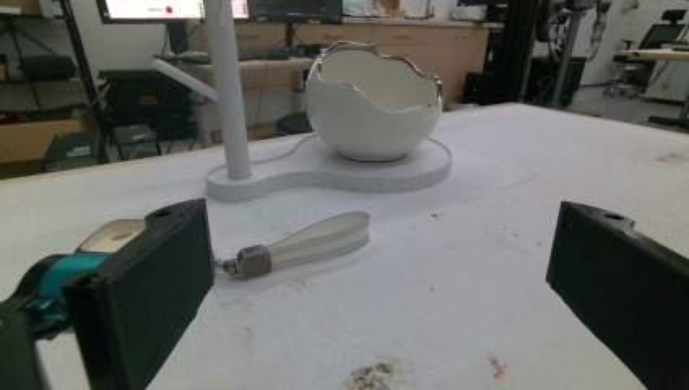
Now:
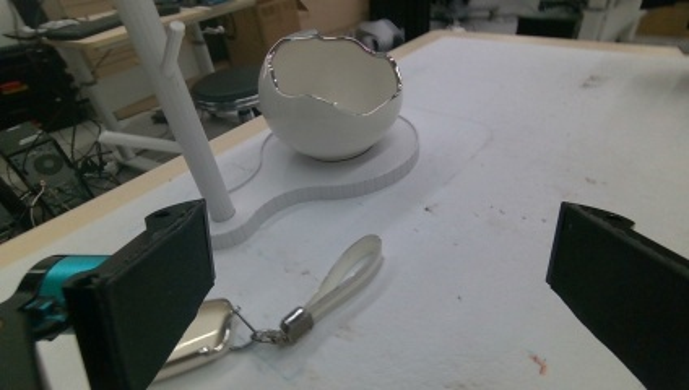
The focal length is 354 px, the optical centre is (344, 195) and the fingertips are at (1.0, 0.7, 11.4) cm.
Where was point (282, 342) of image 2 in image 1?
[233, 271]
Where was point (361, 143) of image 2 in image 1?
[389, 145]
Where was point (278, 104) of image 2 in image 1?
[318, 92]
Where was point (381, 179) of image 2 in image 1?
[397, 181]
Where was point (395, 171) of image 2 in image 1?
[415, 178]
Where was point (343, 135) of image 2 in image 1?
[372, 132]
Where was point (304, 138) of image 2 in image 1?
[335, 131]
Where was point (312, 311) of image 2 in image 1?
[272, 253]
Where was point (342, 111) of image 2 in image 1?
[374, 104]
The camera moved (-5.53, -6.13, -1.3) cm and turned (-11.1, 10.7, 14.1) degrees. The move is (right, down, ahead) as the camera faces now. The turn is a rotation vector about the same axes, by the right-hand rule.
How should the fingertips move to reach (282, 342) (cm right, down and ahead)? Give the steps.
In image 1: (233, 271)
Lens distortion: small
With the camera's turn undone = (233, 271) rotated by (11.1, -10.7, -14.1) degrees = (175, 239)
Shift in x = 175 - 282 = -107 px
Pixels from centre = 175 - 344 = -169 px
Depth = (focal length * move right - pixels from centre * move ahead) / shift = (354 * (-5.53) - (-169) * (-1.3)) / (-107) = (-1957.62 - 219.7) / (-107) = -2177.32 / (-107) = 20.3 cm
Right of the camera = (x - centre x) * depth / focal length = (282 - 344) * 20.3 / 354 = -3.6 cm
Down from the camera = (y - centre y) * depth / focal length = (342 - 195) * 20.3 / 354 = 8.4 cm
Offset = (right, down, depth) - fingertips = (-3.6, 8.4, 20.3) - (1.0, 0.7, 11.4) = (-4.6, 7.7, 8.9) cm
Between the fingers? no
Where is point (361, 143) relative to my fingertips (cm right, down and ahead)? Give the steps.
In image 1: (389, 145)
Lens distortion: small
With the camera's turn undone = (389, 145) rotated by (11.1, -10.7, -14.1) degrees = (301, 71)
Shift in y = 71 - 143 = -72 px
Pixels from centre = 71 - 195 = -124 px
Depth = (focal length * move down - pixels from centre * move ahead) / shift = (354 * (-6.13) - (-124) * (-1.3)) / (-72) = (-2170.02 - 161.2) / (-72) = -2331.22 / (-72) = 32.4 cm
Right of the camera = (x - centre x) * depth / focal length = (361 - 344) * 32.4 / 354 = 1.6 cm
Down from the camera = (y - centre y) * depth / focal length = (143 - 195) * 32.4 / 354 = -4.8 cm
Offset = (right, down, depth) - fingertips = (1.6, -4.8, 32.4) - (1.0, 0.7, 11.4) = (0.6, -5.5, 21.0) cm
Between the fingers? no
